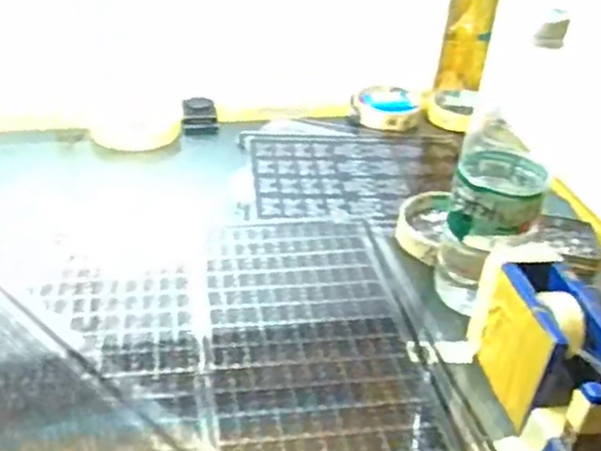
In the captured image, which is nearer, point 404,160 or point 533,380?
point 533,380

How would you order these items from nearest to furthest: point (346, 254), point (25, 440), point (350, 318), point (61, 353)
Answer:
point (25, 440) < point (61, 353) < point (350, 318) < point (346, 254)

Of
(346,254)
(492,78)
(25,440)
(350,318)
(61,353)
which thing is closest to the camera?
(25,440)

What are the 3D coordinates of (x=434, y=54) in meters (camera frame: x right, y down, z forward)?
(0.172, -0.219, 0.881)

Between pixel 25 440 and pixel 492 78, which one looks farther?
pixel 492 78

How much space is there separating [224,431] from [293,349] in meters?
0.087

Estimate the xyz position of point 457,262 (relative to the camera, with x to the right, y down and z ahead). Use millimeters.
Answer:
(124, 29, 543)

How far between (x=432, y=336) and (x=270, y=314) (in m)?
0.120

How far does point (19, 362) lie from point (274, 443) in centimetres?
18.0

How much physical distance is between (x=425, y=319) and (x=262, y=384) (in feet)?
0.471

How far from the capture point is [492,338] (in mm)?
461

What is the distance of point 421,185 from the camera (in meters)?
0.703

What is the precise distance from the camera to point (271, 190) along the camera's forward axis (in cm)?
66.5

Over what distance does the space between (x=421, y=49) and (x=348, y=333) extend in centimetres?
49.8

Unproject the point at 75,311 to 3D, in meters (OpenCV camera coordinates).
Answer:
(-0.164, 0.062, 0.499)

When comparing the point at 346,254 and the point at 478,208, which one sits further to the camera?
the point at 346,254

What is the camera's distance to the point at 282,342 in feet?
1.605

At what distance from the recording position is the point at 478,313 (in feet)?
1.584

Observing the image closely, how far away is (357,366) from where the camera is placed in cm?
47.5

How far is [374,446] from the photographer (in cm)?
41.9

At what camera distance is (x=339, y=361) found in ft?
1.566

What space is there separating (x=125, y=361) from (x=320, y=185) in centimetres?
29.1

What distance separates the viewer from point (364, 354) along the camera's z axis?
48.6 centimetres
